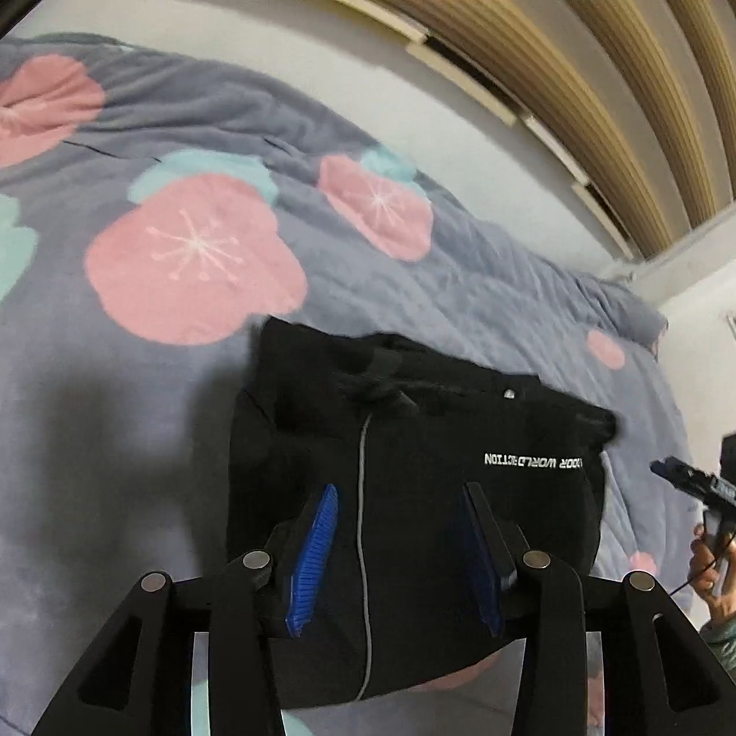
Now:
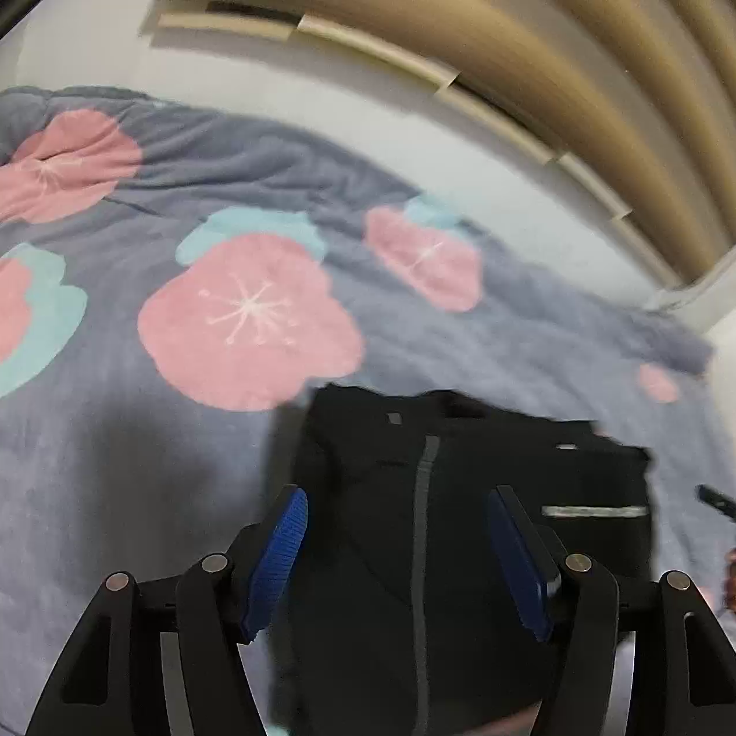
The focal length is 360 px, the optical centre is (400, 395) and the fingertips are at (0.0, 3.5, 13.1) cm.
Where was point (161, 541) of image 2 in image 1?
[98, 484]
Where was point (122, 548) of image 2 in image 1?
[63, 494]
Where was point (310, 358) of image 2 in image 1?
[252, 295]
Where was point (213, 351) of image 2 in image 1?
[157, 286]
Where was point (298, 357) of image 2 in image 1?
[241, 293]
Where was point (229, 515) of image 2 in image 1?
[164, 452]
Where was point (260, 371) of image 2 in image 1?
[202, 306]
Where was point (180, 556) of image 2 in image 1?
[116, 498]
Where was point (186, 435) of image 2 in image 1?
[126, 371]
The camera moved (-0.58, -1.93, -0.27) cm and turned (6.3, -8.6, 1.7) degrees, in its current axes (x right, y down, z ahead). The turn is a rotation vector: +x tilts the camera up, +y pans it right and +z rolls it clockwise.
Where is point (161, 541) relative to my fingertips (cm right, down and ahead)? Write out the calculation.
Match in image 1: (98, 484)
Lens distortion: too large to triangulate
Depth by eye: about 20.1 cm
Right of the camera: about -17.2 cm
Down from the camera: about 10.5 cm
From the fingertips = (right, down, depth) - fingertips = (-17.2, 10.5, 20.1) - (0.0, 3.5, 13.1) = (-17.2, 7.0, 7.0) cm
Is that point where the fingertips would close? no
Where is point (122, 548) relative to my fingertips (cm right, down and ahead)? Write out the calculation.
Match in image 1: (63, 494)
Lens distortion: too large to triangulate
Depth by eye: about 18.2 cm
Right of the camera: about -19.9 cm
Down from the camera: about 11.0 cm
From the fingertips = (right, down, depth) - fingertips = (-19.9, 11.0, 18.2) - (0.0, 3.5, 13.1) = (-19.9, 7.5, 5.1) cm
Is that point where the fingertips would close? no
